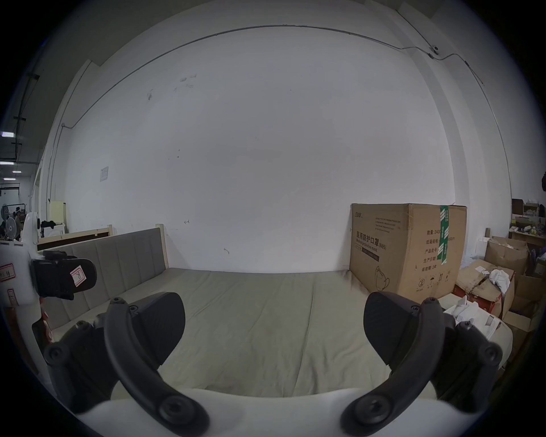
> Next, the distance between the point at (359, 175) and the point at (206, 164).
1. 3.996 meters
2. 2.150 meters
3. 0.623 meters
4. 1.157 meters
4.
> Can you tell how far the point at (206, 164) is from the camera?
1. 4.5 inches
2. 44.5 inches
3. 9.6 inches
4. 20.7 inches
2.
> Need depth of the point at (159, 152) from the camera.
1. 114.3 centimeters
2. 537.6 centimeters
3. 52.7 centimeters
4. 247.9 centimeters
1.
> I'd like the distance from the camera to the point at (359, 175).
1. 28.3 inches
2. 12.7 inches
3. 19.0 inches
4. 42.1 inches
4.
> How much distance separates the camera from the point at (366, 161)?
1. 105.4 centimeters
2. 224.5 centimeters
1.
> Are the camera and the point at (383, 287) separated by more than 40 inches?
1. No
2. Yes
1.
